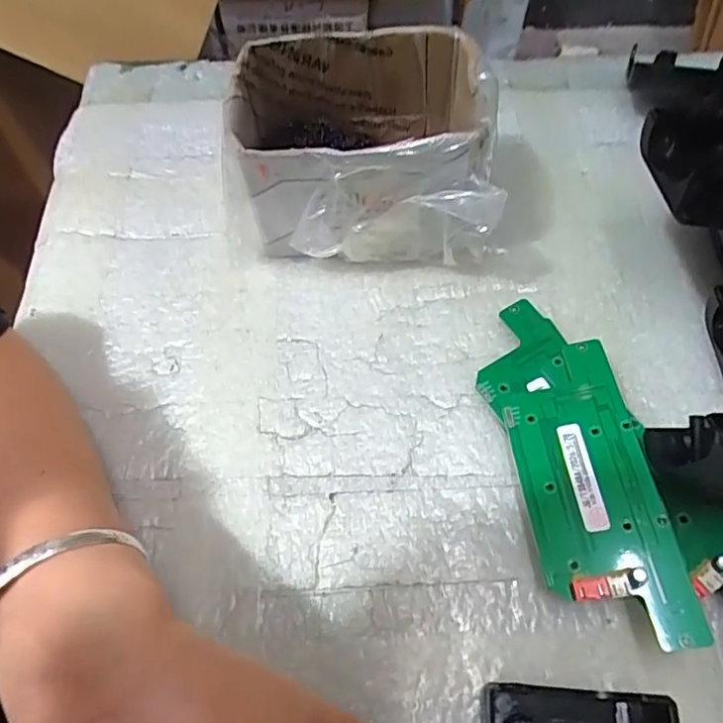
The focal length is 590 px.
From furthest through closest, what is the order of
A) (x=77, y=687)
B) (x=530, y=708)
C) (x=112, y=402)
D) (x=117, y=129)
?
(x=117, y=129) → (x=112, y=402) → (x=530, y=708) → (x=77, y=687)

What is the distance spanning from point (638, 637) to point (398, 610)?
0.100 metres

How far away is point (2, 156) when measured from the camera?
0.719m

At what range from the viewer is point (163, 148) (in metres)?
0.378

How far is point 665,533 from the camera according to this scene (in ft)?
0.806

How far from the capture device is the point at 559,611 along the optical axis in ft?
0.828

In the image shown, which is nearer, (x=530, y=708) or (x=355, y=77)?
(x=530, y=708)

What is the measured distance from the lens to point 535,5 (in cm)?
166.3

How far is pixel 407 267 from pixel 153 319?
0.469 feet

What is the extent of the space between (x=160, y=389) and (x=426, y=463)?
138mm

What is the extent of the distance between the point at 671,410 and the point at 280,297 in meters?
0.212

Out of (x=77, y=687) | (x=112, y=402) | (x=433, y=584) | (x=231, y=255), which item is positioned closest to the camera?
(x=77, y=687)

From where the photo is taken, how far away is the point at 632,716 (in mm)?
228

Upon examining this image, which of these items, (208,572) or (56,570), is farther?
(208,572)

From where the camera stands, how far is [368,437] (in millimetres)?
289

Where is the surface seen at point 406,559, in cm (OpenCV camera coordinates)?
(2.0, 8.7, 26.2)

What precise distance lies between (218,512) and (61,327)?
0.136 metres

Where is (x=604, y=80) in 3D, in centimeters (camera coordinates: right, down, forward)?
(17.2, -19.9, 42.2)

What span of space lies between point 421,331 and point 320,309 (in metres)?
0.056

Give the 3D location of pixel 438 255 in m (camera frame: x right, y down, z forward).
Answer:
(0.043, -0.060, 0.335)

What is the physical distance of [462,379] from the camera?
0.302 m

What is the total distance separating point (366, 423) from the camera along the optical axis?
0.292 m

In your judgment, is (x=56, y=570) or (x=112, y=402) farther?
(x=112, y=402)
